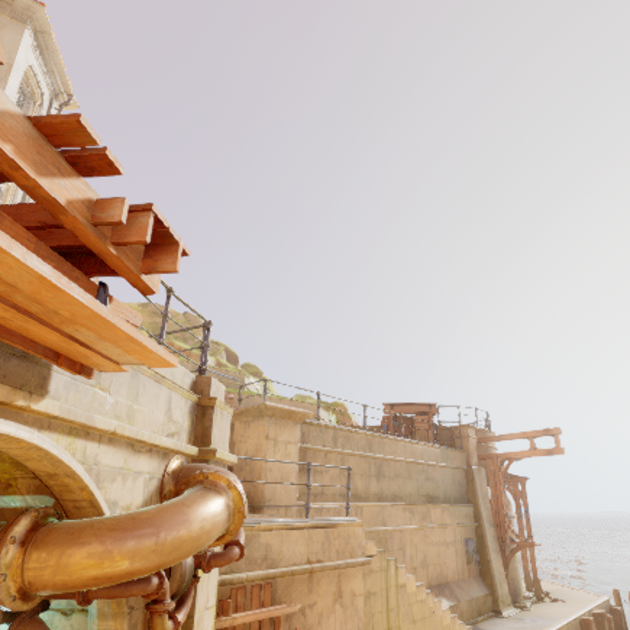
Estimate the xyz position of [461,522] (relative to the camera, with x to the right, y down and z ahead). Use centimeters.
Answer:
(553, 782, 1654)

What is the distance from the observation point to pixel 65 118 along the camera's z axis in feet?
8.07

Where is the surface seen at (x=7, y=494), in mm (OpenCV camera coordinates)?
(-2562, 1534, 4060)

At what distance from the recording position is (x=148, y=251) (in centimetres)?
346

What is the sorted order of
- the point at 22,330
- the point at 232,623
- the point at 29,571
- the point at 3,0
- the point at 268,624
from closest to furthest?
the point at 22,330
the point at 29,571
the point at 232,623
the point at 268,624
the point at 3,0

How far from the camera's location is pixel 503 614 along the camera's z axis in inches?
608

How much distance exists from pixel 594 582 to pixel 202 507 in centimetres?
4736

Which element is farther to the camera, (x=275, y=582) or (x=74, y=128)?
(x=275, y=582)

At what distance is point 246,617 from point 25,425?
4.72 m

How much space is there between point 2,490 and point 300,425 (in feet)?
25.7

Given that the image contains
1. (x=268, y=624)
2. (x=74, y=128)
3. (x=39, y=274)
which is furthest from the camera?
(x=268, y=624)

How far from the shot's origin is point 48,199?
261cm

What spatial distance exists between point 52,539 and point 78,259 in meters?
2.08

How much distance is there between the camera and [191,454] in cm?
557

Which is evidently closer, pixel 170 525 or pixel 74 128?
pixel 74 128

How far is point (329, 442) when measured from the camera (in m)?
12.9

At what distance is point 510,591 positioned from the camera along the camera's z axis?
17.3 m

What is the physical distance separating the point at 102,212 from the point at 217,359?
29118mm

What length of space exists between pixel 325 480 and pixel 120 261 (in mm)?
10563

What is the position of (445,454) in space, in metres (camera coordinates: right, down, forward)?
(5.13, 5.47, 17.37)

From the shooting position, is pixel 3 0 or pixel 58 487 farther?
pixel 3 0

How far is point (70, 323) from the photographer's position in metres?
2.87

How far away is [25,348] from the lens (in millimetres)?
3064
